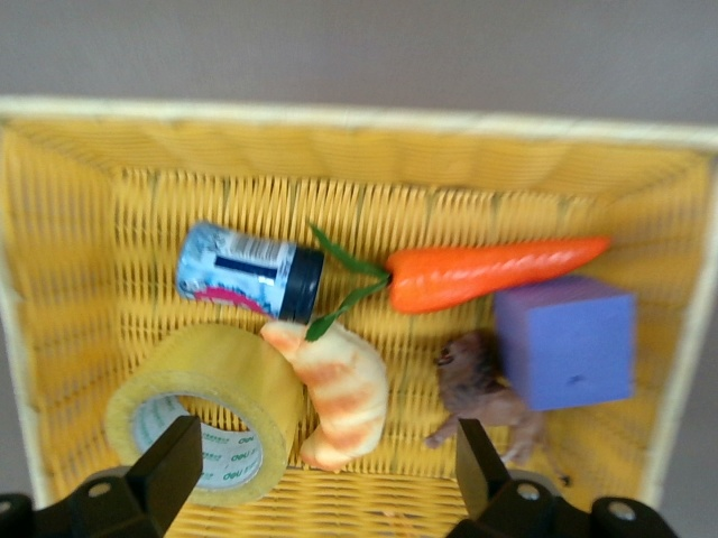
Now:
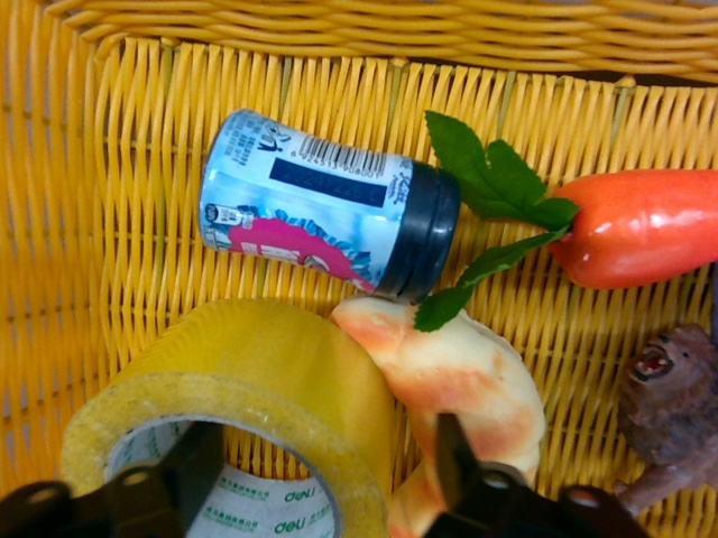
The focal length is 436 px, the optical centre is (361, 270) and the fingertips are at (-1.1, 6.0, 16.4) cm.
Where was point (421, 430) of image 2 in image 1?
[313, 398]
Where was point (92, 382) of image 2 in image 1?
[113, 373]
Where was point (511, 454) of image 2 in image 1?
[359, 410]
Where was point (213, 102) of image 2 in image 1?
[182, 203]
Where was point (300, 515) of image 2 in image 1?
[246, 450]
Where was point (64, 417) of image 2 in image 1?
[99, 395]
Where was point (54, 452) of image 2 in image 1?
[93, 417]
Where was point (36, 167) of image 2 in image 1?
[76, 248]
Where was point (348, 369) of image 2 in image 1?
[266, 364]
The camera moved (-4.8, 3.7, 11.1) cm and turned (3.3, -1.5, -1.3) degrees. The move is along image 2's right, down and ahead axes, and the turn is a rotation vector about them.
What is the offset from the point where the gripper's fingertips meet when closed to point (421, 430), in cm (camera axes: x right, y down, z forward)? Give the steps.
In image 1: (313, 398)
Lens distortion: small
Corrected for the turn = (313, 398) rotated by (-3.3, 1.5, 1.3) degrees = (321, 424)
Parallax in x = 321 - 421 = -100 px
Pixels from centre = 321 - 361 = -40 px
Depth = (focal length * move right - pixels from centre * move ahead) / parallax = (436 * (-4.8) - (-40) * 11.1) / (-100) = (-2092.8 - (-444)) / (-100) = -1648.8 / (-100) = 16.5 cm
Right of the camera = (x - centre x) * depth / focal length = (421 - 361) * 16.5 / 436 = 2.3 cm
Down from the camera = (y - centre y) * depth / focal length = (430 - 270) * 16.5 / 436 = 6.1 cm
Offset = (right, down, depth) - fingertips = (2.3, 6.1, 16.5) - (-1.1, 6.0, 16.4) = (3.4, 0.1, 0.1) cm
Would closing now pinch that exact spot? maybe
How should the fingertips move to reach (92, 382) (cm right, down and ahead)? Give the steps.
In image 1: (113, 373)
Lens distortion: small
Corrected for the turn = (113, 373) rotated by (-3.3, 1.5, 1.3) degrees = (122, 393)
Parallax in x = 122 - 92 = 30 px
Pixels from centre = 122 - 361 = -239 px
Depth = (focal length * move right - pixels from centre * move ahead) / parallax = (436 * (-4.8) - (-239) * 11.1) / 30 = (-2092.8 - (-2652.9)) / 30 = 560.1 / 30 = 18.7 cm
Right of the camera: about -11.7 cm
Down from the camera: about 4.9 cm
Offset = (right, down, depth) - fingertips = (-11.7, 4.9, 18.7) - (-1.1, 6.0, 16.4) = (-10.6, -1.1, 2.3) cm
Would closing now pinch that exact spot? no
